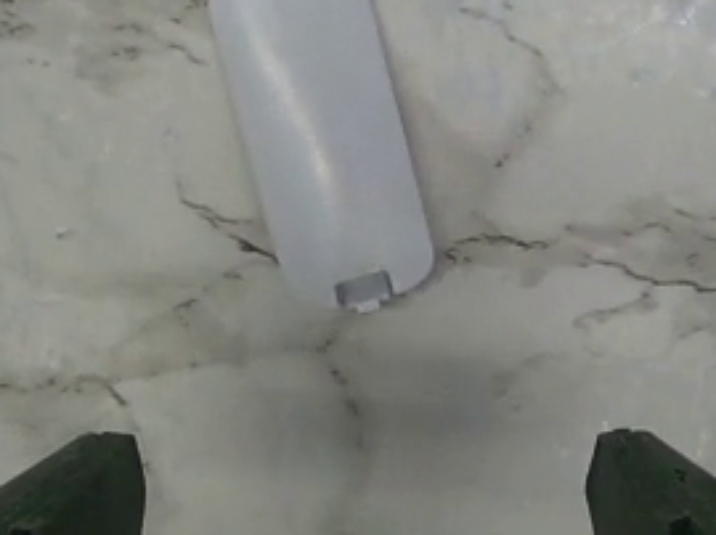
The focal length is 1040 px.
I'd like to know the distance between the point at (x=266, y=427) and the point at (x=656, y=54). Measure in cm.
Estimated: 9.9 centimetres.

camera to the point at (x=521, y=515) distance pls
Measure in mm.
The point at (x=521, y=515) sits about 201 millimetres away.

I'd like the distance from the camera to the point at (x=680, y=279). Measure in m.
Roughly 0.191 metres.

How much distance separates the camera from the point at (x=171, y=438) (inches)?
The camera is 7.9 inches from the point at (x=171, y=438).

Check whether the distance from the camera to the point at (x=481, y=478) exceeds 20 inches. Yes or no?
no

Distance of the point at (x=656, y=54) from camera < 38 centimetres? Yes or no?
yes

